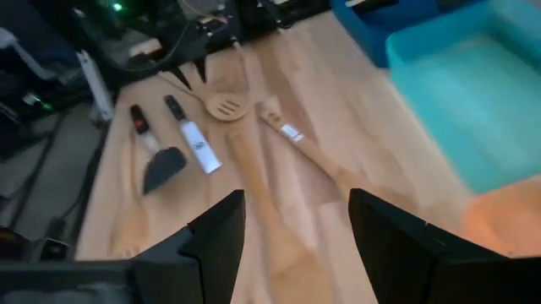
Input: Can you tell if pixel <332, 95> is closer to the camera than pixel <485, 176>? Write 1 for yes and 0 for no.
Output: 0
Input: How far away from the viewer does pixel <510, 145> sit (mm)? Reply in plain English.
Output: Depth: 328 millimeters.
Input: Pixel <278, 189> is how far from the camera (mm)? Reply in plain English.
Output: Roughly 381 millimeters from the viewpoint.
Input: From pixel <510, 145>, how far is pixel <225, 101> (mm)? Reply in plain English.
Output: ~437 millimeters
Input: Order pixel <225, 101> and pixel <301, 191> by distance to the camera: which is closest? Reply in plain English.
Output: Pixel <301, 191> sits closer.
Input: How far back from the lens is pixel <323, 237> (mm)? Reply in plain English.
Output: Maybe 326 millimeters.
